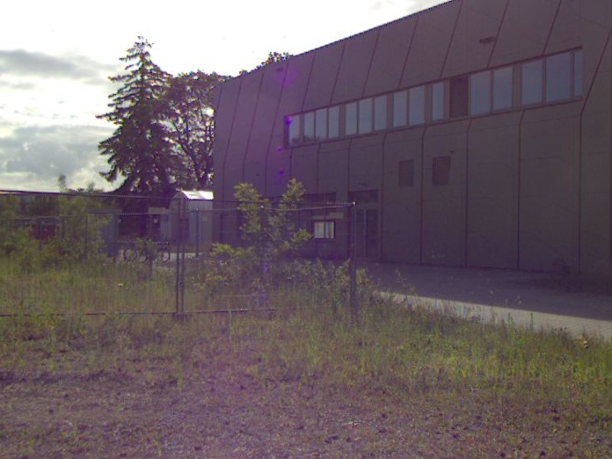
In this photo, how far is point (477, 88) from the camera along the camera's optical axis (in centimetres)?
3492

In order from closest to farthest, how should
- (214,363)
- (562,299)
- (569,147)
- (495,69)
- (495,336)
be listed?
1. (214,363)
2. (495,336)
3. (562,299)
4. (569,147)
5. (495,69)

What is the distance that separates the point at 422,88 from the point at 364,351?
26.7 metres

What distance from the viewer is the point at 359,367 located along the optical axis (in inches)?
367

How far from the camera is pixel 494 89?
3552 cm

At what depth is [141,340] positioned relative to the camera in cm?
1028

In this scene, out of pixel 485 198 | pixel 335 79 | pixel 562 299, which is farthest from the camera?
pixel 335 79

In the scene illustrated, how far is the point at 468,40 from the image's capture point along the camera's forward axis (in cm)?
3268

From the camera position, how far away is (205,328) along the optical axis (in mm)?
11782

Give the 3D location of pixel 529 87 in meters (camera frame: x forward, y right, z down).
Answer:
(31.10, 7.95, -4.85)

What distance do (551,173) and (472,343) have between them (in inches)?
782

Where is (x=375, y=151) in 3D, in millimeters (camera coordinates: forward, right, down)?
(37989, 3047, -3271)

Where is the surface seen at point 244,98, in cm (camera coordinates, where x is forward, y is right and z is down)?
(4949, -359, -718)

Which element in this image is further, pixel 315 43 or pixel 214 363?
pixel 315 43

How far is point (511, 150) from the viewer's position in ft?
101

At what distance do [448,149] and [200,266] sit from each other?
51.3 ft

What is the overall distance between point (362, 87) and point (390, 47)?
278 cm

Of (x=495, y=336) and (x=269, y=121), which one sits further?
(x=269, y=121)

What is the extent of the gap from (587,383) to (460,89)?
3081cm

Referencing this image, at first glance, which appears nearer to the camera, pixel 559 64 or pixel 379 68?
pixel 559 64

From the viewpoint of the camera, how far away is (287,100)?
4439 centimetres

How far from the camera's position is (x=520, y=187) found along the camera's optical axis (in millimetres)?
30163

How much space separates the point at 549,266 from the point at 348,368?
1582 centimetres
